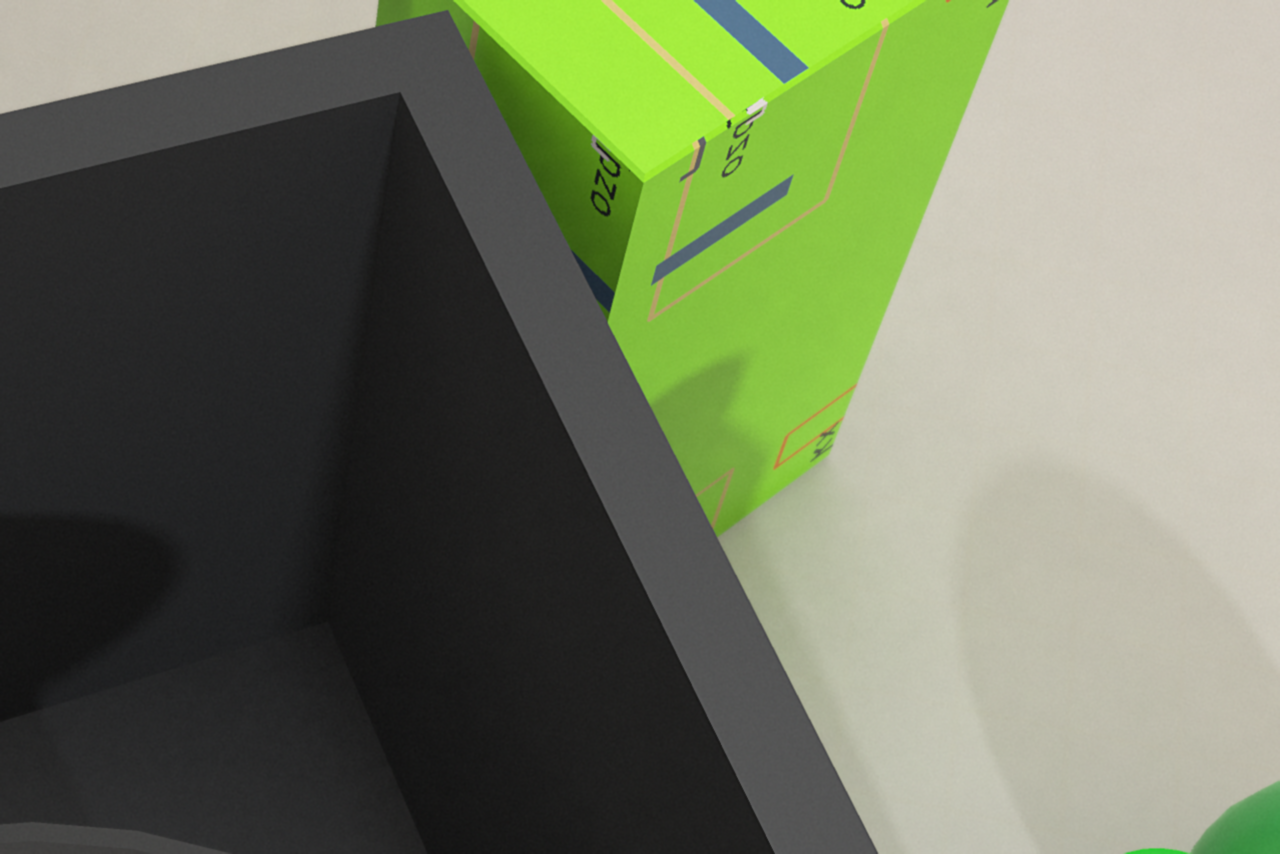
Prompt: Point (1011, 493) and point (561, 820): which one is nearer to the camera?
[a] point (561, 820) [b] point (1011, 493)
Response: [a]

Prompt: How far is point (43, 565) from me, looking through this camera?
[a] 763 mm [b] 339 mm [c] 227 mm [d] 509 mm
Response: [d]

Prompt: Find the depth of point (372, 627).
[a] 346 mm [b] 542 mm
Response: [b]

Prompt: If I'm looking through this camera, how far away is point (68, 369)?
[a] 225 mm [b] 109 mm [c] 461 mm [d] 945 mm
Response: [c]

